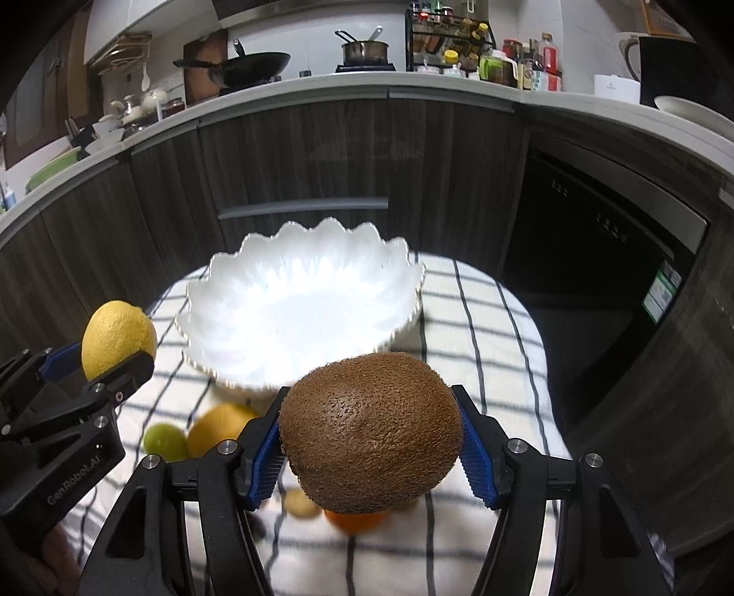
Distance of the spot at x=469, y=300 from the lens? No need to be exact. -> Maybe 37 centimetres.
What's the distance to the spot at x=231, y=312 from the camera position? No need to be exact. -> 34 centimetres from the camera.
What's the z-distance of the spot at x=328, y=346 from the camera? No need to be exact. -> The camera is 31 centimetres from the spot at x=328, y=346.
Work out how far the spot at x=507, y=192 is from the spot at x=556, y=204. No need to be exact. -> It's about 25 centimetres.
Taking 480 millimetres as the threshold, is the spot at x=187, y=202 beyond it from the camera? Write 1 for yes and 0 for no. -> 1
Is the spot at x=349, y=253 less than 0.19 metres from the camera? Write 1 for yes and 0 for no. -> 0
